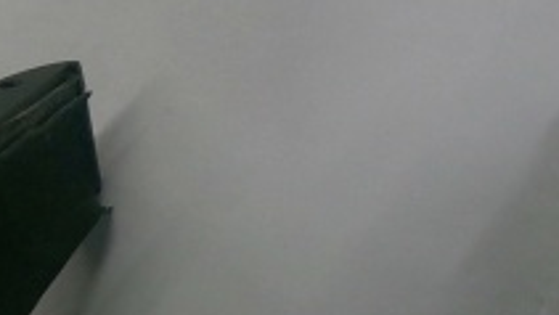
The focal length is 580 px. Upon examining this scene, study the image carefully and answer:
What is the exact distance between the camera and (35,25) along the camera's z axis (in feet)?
0.338

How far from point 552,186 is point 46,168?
0.080 meters

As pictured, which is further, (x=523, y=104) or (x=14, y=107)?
(x=523, y=104)

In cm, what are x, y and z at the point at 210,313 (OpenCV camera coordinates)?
(-1.0, 2.4, 9.5)

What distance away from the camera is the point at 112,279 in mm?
94

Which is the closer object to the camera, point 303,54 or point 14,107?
point 14,107

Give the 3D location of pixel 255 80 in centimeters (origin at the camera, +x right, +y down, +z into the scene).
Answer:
(-0.4, -1.4, 10.6)

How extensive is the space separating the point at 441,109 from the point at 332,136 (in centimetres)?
2.1

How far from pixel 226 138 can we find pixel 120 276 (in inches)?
1.11

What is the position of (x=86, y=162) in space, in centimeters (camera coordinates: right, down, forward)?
(-2.8, 0.1, 8.8)

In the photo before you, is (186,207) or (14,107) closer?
(14,107)

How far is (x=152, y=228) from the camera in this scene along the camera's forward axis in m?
0.098

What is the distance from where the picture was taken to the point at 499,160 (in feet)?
0.325

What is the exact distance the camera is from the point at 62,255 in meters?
0.083

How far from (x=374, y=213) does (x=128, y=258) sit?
0.040 metres

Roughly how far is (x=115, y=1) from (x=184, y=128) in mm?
31

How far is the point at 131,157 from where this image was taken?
10.4cm

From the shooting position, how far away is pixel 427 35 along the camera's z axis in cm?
10.7

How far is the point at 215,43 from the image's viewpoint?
0.362 feet

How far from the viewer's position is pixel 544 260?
93 millimetres
